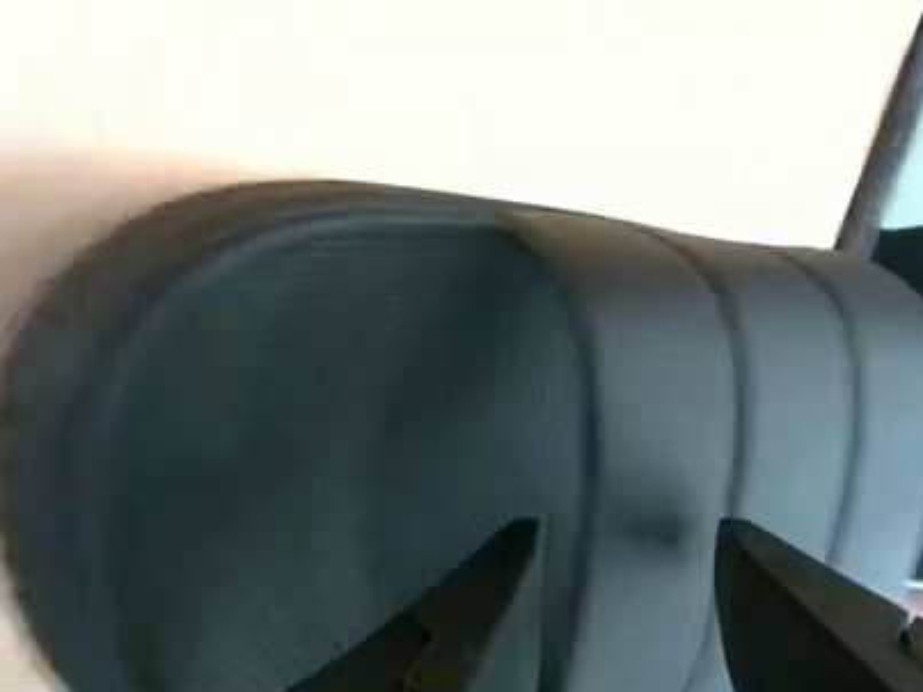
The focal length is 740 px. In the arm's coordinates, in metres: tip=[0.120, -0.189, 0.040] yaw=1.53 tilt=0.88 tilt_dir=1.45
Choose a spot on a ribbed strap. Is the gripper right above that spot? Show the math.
Ribbed strap: pixel (669, 390)
Spot straight below the gripper: (598, 545)
Error right in the image ≈ 0.017 m
Error up in the image ≈ 0.020 m
Image right, in the arm's axes = (cos(yaw), sin(yaw)) = (cos(1.53), sin(1.53)) = (0.041, 0.999)
Image up, in the arm's axes = (-sin(yaw), cos(yaw)) = (-0.999, 0.041)
Move = error right × image right + error up × image up = 0.017 × (0.041, 0.999) + 0.020 × (-0.999, 0.041) = (-0.019, 0.018) m
Goal = tip + move = (0.120, -0.189) + (-0.019, 0.018) = (0.101, -0.171) m
Length of the move = √((-0.019)² + 0.018²) = 0.026 m
Lined up (within 0.02 m)? 0.026 ≥ 0.02, so no
